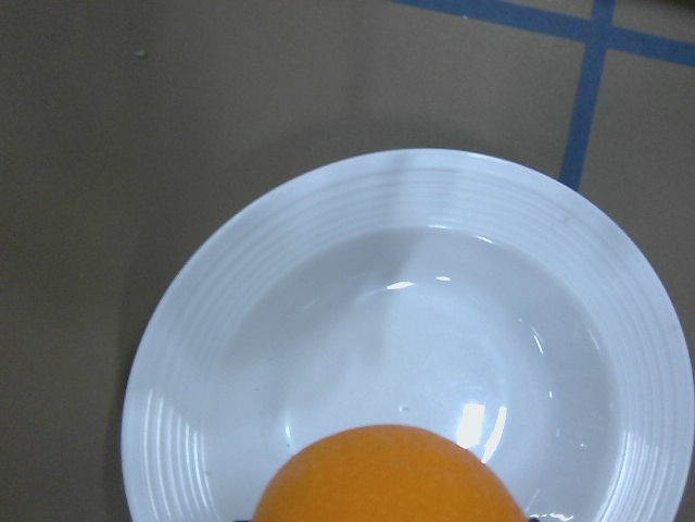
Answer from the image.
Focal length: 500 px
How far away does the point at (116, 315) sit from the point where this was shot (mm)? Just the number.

214

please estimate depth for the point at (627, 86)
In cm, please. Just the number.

22.5

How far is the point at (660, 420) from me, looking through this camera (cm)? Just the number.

20.4

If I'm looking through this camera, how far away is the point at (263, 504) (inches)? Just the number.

6.2

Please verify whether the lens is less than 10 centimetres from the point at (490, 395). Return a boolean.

False

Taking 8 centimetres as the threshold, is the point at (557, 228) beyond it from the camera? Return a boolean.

True

